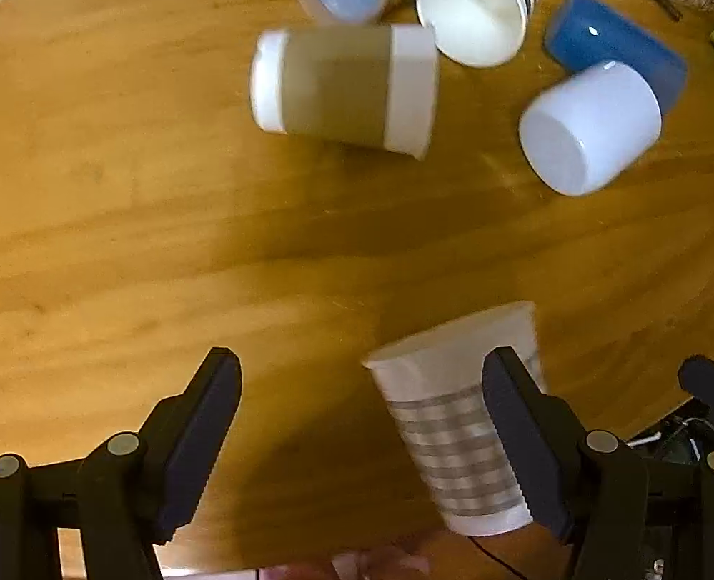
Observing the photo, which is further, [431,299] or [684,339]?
[684,339]

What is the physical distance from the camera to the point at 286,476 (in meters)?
0.183

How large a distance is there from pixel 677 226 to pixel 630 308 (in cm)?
8.9

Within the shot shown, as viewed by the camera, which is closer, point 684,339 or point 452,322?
point 452,322

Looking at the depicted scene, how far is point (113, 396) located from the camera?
7.00 inches

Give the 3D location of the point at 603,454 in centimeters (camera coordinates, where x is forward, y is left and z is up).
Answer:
(7.1, -4.7, -3.3)

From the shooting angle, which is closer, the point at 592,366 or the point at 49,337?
the point at 49,337

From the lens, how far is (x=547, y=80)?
26.4cm

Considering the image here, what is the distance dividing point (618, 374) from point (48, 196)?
335 millimetres

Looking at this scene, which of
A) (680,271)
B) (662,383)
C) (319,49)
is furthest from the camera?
(680,271)

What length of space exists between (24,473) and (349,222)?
179 mm

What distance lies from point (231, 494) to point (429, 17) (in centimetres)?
29.0

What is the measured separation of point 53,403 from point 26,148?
0.484 ft

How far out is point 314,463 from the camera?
18.7cm

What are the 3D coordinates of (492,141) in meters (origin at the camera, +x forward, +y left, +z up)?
(0.241, -0.081, 0.087)

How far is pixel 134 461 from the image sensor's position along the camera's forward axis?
0.073 metres

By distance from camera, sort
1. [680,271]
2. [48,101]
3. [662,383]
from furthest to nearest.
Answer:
1. [680,271]
2. [662,383]
3. [48,101]

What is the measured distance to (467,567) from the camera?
0.833 metres

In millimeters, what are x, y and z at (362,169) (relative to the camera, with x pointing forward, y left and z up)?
(223, -3, 63)

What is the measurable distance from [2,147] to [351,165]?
8.55 inches

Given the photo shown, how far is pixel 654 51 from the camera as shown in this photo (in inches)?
8.44

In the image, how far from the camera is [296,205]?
0.213 metres

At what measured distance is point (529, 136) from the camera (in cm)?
22.2
